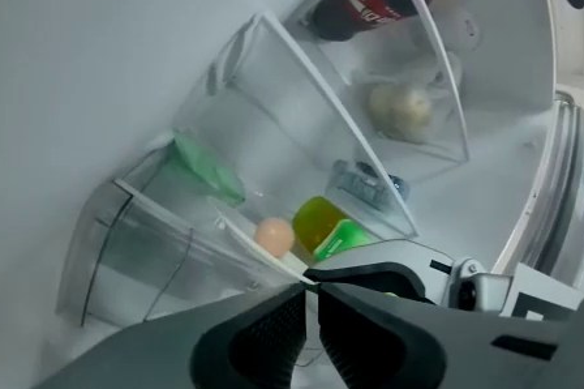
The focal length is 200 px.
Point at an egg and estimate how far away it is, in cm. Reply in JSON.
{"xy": [273, 235], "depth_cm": 17.9}
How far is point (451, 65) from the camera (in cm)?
35.6
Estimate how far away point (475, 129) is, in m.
0.38
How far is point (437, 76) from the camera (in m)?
0.37
